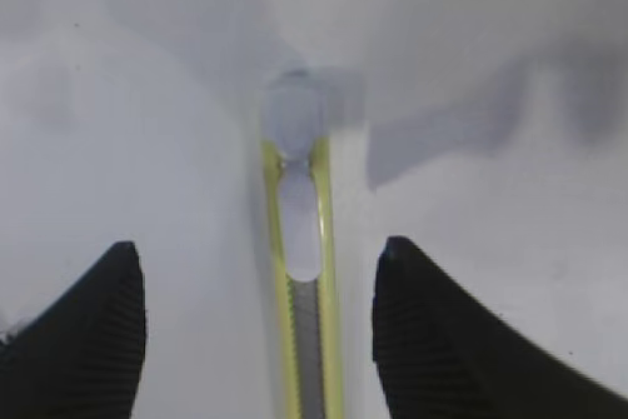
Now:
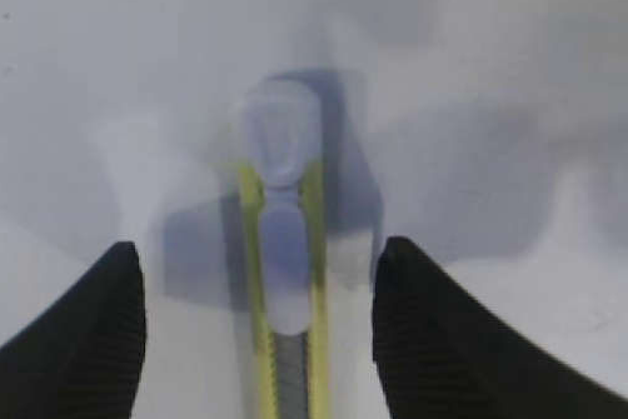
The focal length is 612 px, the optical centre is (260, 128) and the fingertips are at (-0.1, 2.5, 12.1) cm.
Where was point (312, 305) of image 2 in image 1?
[321, 257]
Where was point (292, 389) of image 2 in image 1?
[307, 332]
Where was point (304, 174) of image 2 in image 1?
[314, 149]
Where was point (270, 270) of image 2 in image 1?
[288, 228]
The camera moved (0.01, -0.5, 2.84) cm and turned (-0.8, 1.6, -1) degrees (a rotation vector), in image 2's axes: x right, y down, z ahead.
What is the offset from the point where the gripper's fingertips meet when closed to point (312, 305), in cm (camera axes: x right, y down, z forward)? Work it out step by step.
Match in image 1: (321, 257)
Lens distortion: small
Corrected for the turn = (321, 257) rotated by (0.8, -1.6, 1) degrees = (301, 249)
Parallax in y = 249 - 305 = -56 px
Pixels from centre = 249 - 128 = 121 px
Depth = (focal length * move down - pixels from centre * move ahead) / parallax = (612 * (-0.5) - 121 * 2.84) / (-56) = (-306 - 343.64) / (-56) = -649.64 / (-56) = 11.6 cm
Right of the camera = (x - centre x) * depth / focal length = (312 - 260) * 11.6 / 612 = 1.0 cm
Down from the camera = (y - centre y) * depth / focal length = (305 - 128) * 11.6 / 612 = 3.4 cm
Offset = (right, down, depth) - fingertips = (1.0, 3.4, 11.6) - (-0.1, 2.5, 12.1) = (1.1, 0.9, -0.5) cm
Would the fingertips close on that exact spot? yes
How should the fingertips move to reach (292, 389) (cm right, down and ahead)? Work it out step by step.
Match in image 1: (307, 332)
Lens distortion: small
Corrected for the turn = (307, 332) rotated by (0.8, -1.6, 1) degrees = (286, 323)
Parallax in y = 323 - 389 = -66 px
Pixels from centre = 323 - 128 = 195 px
Depth = (focal length * move down - pixels from centre * move ahead) / parallax = (612 * (-0.5) - 195 * 2.84) / (-66) = (-306 - 553.8) / (-66) = -859.8 / (-66) = 13.0 cm
Right of the camera = (x - centre x) * depth / focal length = (292 - 260) * 13.0 / 612 = 0.7 cm
Down from the camera = (y - centre y) * depth / focal length = (389 - 128) * 13.0 / 612 = 5.5 cm
Offset = (right, down, depth) - fingertips = (0.7, 5.5, 13.0) - (-0.1, 2.5, 12.1) = (0.8, 3.0, 0.9) cm
Would the fingertips close on that exact spot? no
